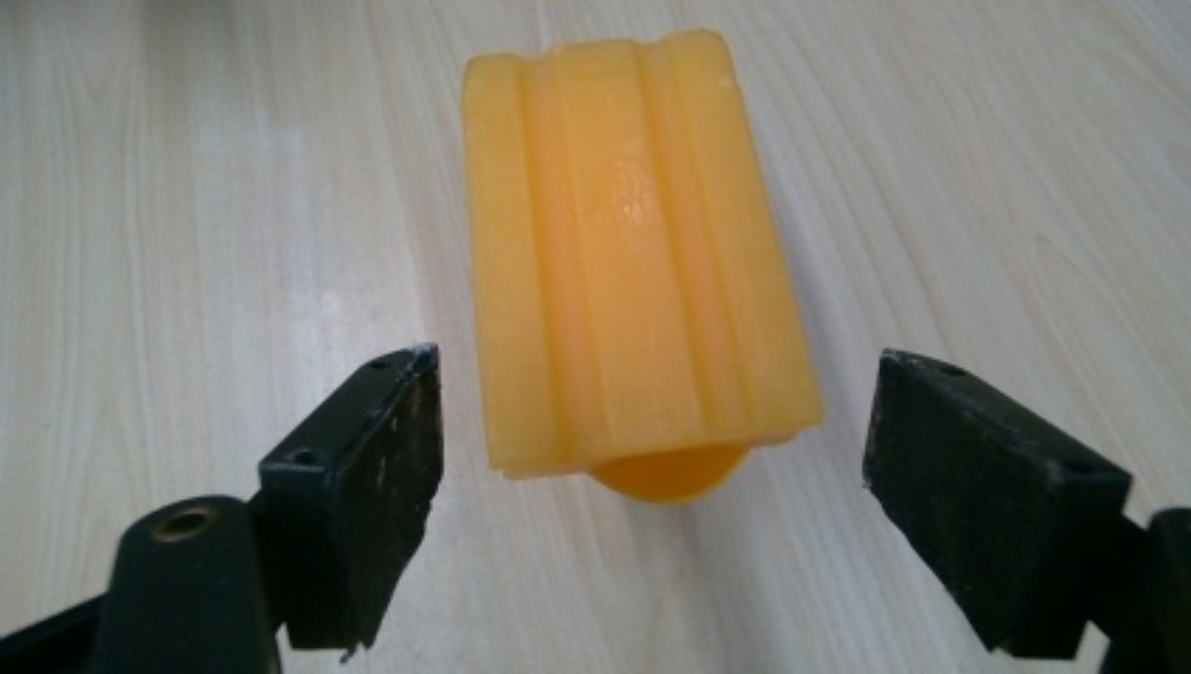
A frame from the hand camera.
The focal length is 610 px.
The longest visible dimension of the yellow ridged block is 11.8 centimetres.
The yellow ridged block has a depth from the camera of 13.1 centimetres.
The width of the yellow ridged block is 7.0 centimetres.
